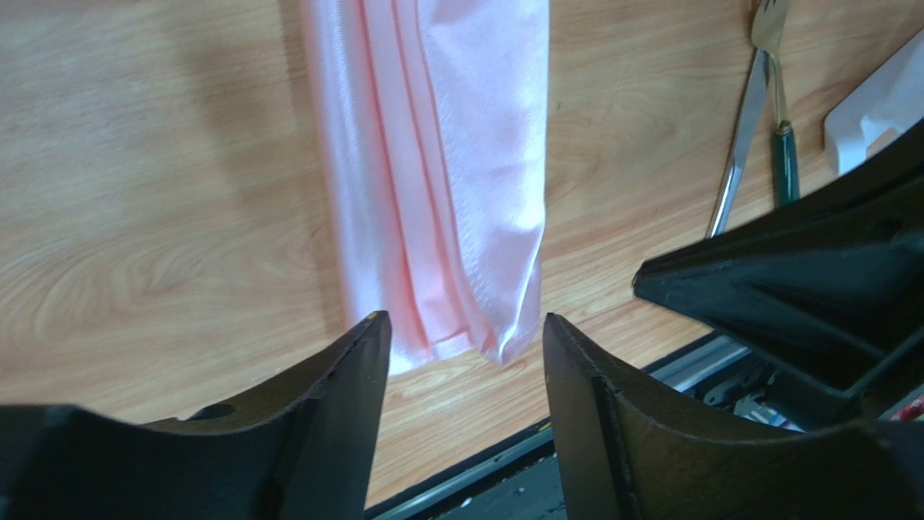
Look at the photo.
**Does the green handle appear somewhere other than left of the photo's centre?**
yes

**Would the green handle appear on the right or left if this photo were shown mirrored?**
left

